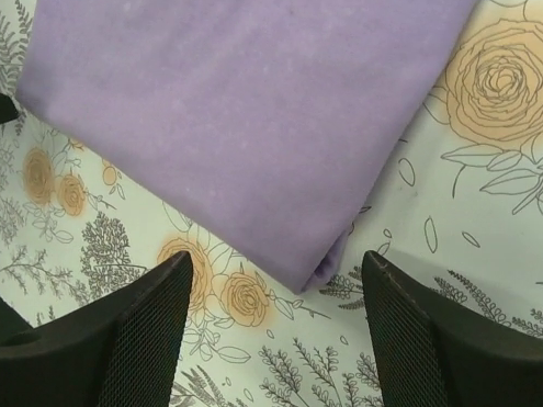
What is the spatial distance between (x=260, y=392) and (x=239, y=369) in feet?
0.049

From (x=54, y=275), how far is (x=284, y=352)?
189 millimetres

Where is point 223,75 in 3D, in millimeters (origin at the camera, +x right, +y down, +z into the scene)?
(-21, -56, 189)

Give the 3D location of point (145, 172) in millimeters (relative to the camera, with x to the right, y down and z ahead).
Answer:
(-63, -15, 215)

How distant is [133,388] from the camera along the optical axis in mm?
92

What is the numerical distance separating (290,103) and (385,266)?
7.7 cm

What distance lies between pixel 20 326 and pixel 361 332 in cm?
28.5

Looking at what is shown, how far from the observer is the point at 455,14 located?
14.4 cm

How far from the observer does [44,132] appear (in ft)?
0.956

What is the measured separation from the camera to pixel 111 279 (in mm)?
264

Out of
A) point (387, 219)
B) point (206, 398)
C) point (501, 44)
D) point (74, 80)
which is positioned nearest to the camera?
point (501, 44)

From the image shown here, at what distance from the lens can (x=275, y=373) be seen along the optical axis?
200 millimetres

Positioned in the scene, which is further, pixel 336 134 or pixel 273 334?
pixel 273 334

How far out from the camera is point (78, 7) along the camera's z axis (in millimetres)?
241

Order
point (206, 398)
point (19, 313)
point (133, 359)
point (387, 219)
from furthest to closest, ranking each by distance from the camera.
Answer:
point (19, 313), point (206, 398), point (387, 219), point (133, 359)

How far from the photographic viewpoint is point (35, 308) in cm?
31.8

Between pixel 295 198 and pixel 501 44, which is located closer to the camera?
pixel 501 44

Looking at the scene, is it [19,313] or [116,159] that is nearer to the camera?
[116,159]

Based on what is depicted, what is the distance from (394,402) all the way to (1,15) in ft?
1.158

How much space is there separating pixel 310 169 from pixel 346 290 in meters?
0.052

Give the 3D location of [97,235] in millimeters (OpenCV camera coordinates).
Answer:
(-108, 20, 268)

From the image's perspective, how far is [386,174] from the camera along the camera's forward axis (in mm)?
163

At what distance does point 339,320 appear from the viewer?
0.180 metres
